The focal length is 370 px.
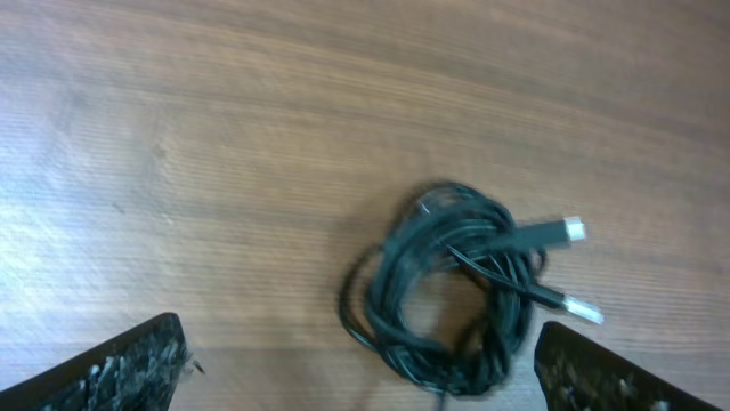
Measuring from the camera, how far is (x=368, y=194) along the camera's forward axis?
0.612ft

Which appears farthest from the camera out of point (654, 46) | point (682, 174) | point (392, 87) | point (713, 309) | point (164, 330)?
point (654, 46)

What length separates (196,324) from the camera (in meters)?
0.15

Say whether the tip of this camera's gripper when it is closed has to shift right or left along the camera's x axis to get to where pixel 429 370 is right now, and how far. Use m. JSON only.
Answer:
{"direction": "right", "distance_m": 0.028}

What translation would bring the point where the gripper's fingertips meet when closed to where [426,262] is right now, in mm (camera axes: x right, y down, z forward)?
(27, -10, 65)

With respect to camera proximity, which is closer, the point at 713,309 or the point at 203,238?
the point at 203,238

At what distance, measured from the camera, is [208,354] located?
147mm

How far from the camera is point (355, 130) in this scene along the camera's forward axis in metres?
0.20

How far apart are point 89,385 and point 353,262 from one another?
0.12 m

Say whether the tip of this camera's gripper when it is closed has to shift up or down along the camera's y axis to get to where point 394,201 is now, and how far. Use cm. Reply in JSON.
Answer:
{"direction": "up", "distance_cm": 3.6}

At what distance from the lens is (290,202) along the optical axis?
0.17 m

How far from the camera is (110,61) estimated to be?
16.8 cm

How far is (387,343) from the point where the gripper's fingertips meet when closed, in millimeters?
64

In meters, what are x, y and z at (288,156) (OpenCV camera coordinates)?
(-0.038, -0.024, 0.180)

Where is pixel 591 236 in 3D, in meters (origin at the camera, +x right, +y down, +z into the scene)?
(0.136, 0.018, 0.221)

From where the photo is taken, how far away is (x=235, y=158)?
172 millimetres

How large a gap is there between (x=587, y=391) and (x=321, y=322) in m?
0.11

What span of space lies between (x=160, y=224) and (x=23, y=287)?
1.97 inches

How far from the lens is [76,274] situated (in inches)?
5.58

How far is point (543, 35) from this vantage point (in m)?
0.26

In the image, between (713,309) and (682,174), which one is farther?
(682,174)

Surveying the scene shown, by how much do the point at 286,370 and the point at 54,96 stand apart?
0.504 feet

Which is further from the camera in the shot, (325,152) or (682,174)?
(682,174)

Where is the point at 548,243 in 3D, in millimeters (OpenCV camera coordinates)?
(79, 16, 159)

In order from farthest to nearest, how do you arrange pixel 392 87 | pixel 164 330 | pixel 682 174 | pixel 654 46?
pixel 654 46
pixel 682 174
pixel 392 87
pixel 164 330

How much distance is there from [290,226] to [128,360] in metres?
0.10

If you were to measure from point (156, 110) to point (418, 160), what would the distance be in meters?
0.13
